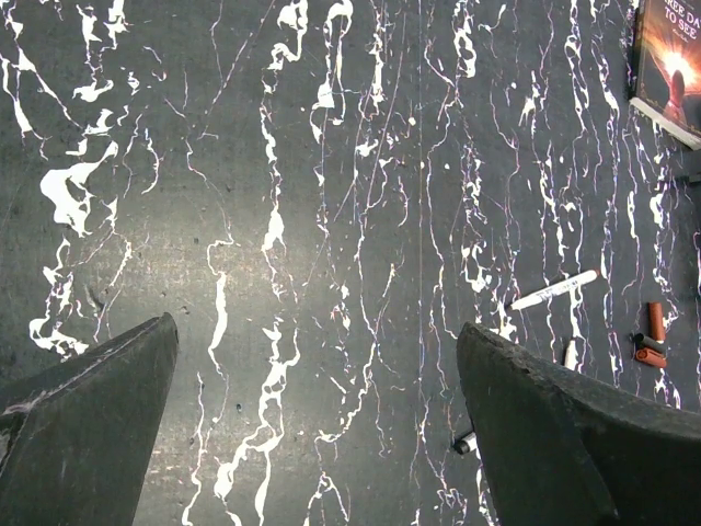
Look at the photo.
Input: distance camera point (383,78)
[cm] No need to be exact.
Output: 38 centimeters
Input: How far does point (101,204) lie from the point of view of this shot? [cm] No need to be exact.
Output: 26 centimeters
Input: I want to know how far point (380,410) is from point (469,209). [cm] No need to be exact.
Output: 19 centimeters
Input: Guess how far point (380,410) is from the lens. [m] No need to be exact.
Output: 0.35 meters
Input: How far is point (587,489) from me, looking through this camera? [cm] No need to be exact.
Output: 8 centimeters
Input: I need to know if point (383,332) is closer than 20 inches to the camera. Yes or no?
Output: yes
